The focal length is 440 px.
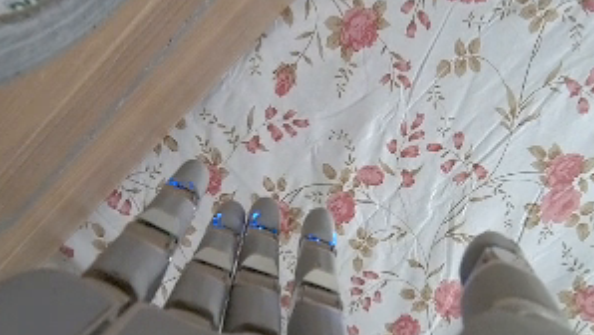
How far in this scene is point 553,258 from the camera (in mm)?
694

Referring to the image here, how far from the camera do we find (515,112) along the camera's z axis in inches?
26.64

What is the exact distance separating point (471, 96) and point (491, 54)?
57 mm

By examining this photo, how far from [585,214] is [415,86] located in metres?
0.315

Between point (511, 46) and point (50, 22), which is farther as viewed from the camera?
point (511, 46)

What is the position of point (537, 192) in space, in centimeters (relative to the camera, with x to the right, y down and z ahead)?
(36.3, 3.9, 68.6)

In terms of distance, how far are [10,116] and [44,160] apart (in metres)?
0.103

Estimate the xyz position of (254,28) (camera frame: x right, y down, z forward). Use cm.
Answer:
(-5.8, -16.6, 61.7)

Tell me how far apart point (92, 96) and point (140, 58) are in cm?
4.9

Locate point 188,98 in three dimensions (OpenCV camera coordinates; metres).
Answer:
(-0.149, -0.083, 0.618)

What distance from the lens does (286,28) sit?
0.678 meters

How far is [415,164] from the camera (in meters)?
0.691

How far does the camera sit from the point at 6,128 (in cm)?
29.3

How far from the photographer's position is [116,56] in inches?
13.46

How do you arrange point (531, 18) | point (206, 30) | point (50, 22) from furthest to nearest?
point (531, 18)
point (206, 30)
point (50, 22)

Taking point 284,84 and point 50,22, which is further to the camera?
point 284,84

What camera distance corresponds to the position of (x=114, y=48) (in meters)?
0.330

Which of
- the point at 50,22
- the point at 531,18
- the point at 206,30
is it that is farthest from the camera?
the point at 531,18

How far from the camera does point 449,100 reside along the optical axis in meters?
0.680

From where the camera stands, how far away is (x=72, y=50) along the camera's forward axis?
0.942ft

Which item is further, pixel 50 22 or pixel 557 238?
pixel 557 238

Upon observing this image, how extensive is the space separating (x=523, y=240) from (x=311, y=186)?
33.7 cm

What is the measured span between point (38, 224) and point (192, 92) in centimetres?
24.5
